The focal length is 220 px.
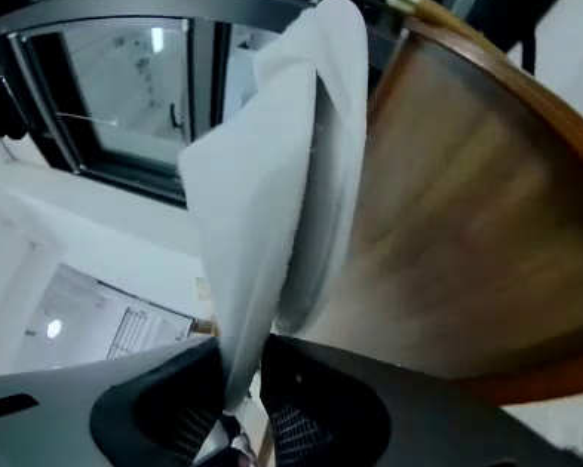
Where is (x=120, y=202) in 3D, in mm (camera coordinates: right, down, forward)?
(-887, -165, 954)

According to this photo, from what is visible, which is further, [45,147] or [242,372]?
[45,147]

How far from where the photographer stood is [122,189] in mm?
987

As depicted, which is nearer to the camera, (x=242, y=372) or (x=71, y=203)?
(x=242, y=372)

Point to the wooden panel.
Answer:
[485,221]

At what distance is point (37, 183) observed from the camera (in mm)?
792

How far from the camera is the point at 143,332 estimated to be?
14.170 feet

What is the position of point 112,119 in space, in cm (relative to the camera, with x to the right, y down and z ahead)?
(-89.2, -59.7, 83.2)

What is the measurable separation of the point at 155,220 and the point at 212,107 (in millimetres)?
657

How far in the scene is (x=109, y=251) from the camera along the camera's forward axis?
121.1 centimetres

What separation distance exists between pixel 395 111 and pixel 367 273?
6.67 inches

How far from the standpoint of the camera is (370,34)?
0.415 m

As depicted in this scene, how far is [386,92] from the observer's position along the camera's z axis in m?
0.234

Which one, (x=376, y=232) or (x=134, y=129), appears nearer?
(x=376, y=232)

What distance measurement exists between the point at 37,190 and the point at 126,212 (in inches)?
25.86

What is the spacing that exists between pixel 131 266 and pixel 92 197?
2.179ft

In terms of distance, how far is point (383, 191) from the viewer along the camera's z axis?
8.78 inches

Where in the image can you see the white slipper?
(273, 177)

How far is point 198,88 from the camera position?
0.561 m
